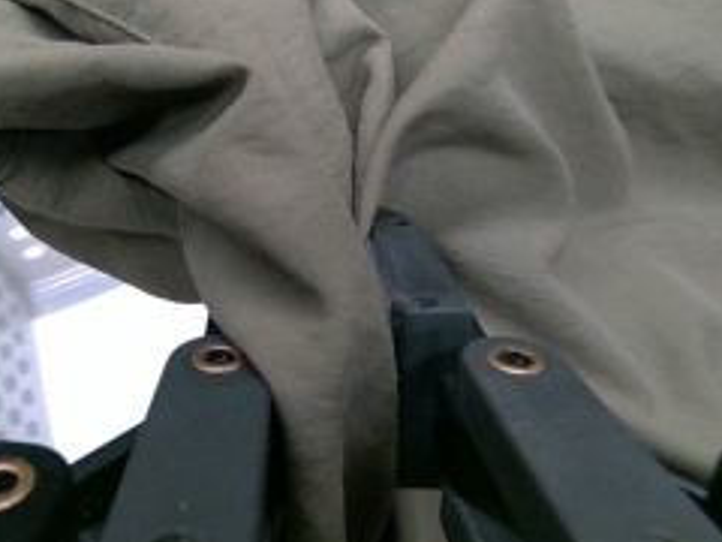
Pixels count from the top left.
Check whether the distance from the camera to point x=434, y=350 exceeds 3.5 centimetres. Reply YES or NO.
YES
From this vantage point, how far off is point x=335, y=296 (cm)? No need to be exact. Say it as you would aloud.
Eight centimetres
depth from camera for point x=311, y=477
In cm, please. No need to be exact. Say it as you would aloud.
Seven centimetres
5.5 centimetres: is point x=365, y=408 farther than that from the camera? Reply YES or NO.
YES
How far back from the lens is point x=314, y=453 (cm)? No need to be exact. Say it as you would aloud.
Seven centimetres
